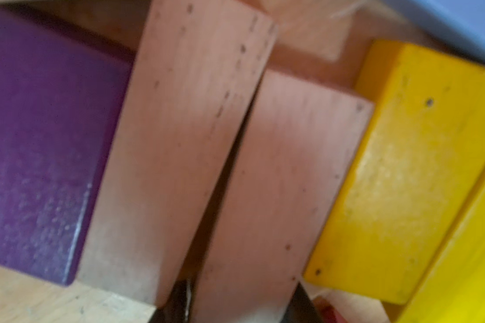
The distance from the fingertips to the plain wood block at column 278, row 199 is 45mm.
